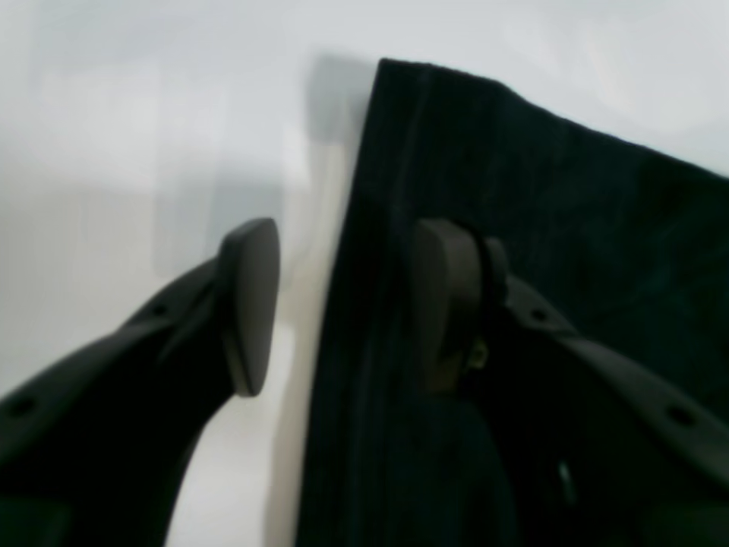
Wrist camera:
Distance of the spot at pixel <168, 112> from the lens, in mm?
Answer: 132 millimetres
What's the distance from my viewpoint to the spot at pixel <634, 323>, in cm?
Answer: 15 centimetres
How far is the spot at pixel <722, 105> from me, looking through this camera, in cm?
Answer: 17 centimetres
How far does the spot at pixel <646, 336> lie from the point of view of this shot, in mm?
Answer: 154 millimetres
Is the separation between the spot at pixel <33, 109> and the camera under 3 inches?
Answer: no
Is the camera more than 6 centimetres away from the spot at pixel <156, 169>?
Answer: yes
